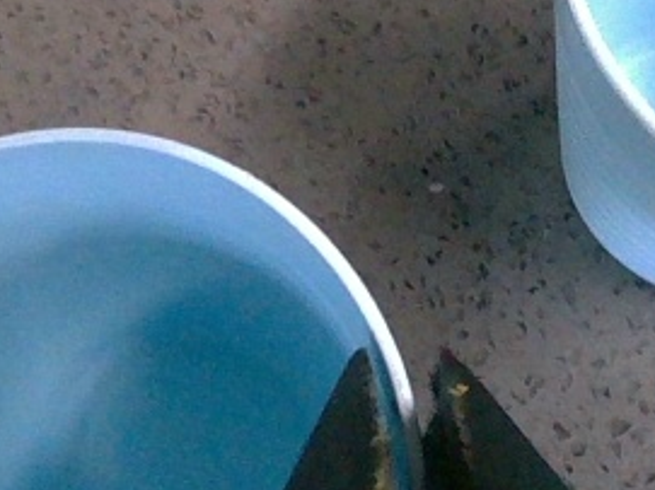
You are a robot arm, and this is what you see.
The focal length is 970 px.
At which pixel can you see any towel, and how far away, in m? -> no towel in view
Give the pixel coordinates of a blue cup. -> (13, 413)
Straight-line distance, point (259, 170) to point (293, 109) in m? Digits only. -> 0.014
